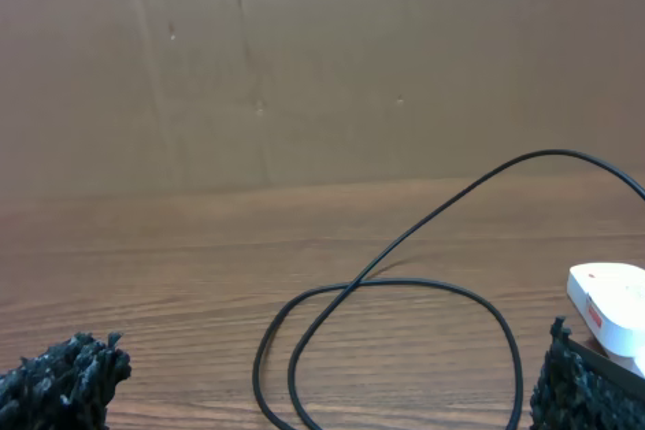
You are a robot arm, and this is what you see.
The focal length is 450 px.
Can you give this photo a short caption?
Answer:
Looped cable on a wooden surface
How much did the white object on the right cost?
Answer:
I can't tell what the white object cost from a photo.
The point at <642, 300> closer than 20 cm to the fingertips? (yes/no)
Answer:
No.
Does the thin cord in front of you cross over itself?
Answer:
Yes, it does.
